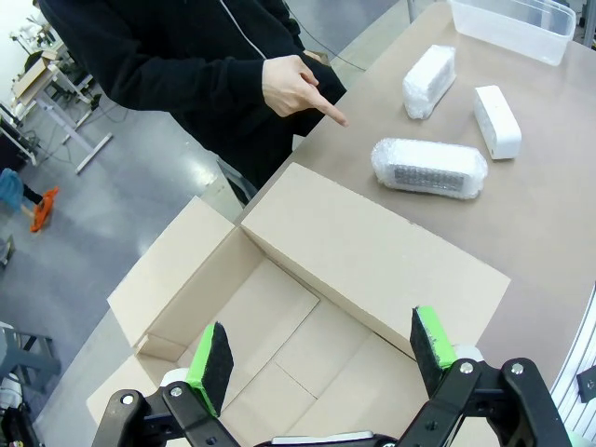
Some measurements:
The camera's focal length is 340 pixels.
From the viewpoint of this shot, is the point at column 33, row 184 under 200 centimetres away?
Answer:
no
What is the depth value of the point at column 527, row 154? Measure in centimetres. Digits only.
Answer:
49.9
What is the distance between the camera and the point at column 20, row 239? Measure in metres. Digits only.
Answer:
2.491
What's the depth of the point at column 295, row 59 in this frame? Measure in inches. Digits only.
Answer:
19.0
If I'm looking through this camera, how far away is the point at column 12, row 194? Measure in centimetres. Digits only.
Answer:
207.6
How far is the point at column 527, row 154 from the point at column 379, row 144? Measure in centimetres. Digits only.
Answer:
28.7
